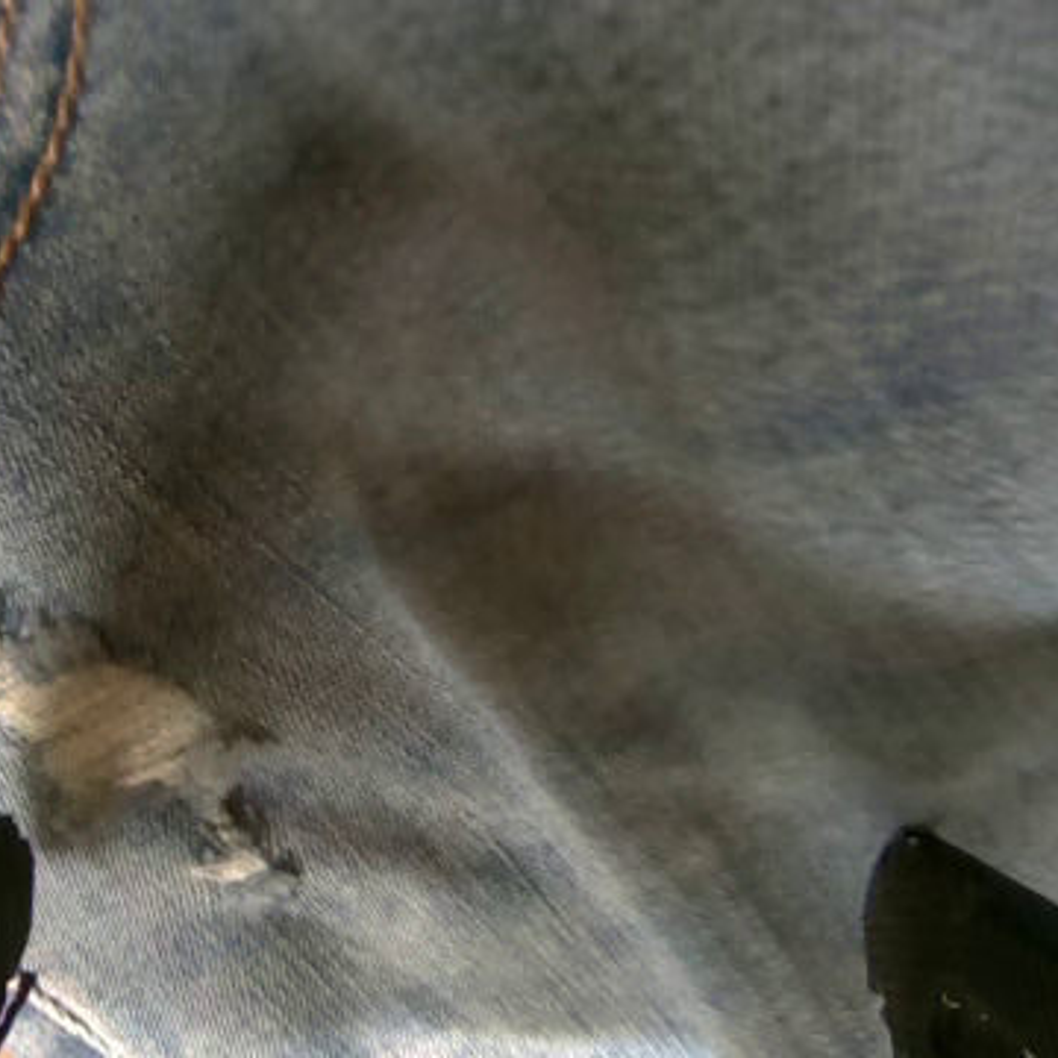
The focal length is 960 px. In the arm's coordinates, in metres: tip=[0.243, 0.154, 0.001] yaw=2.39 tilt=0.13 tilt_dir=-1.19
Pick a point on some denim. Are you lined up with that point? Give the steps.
Denim: at (671, 407)
Where the gripper would land: (452, 834)
Offset right in the image ≈ 0.018 m
Offset up in the image ≈ 0.047 m
Image right, in the arm's axes = (cos(yaw), sin(yaw)) = (cos(2.39), sin(2.39)) = (-0.731, 0.683)
Image up, in the arm's axes = (-sin(yaw), cos(yaw)) = (-0.683, -0.731)
Move = offset right * image right + offset up * image up = 0.018 * (-0.731, 0.683) + 0.047 * (-0.683, -0.731) = (-0.045, -0.022) m
New position = tip + move = (0.243, 0.154) + (-0.045, -0.022) = (0.198, 0.132) m
Distance to move = sqrt((-0.045)^2 + (-0.022)^2) = 0.050 m
Lined up (within 0.02 m)? 0.050 >= 0.02, so no
